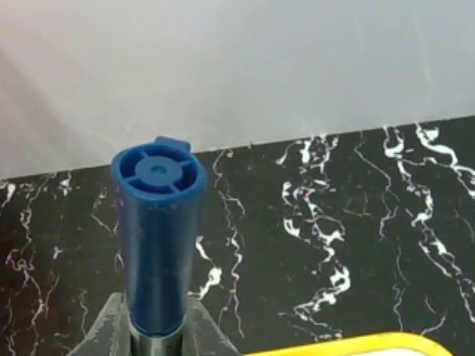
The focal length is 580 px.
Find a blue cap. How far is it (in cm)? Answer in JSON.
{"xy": [158, 177], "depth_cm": 8.1}
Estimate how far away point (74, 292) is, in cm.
52.7
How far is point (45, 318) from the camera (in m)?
0.51
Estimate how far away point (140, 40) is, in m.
0.56
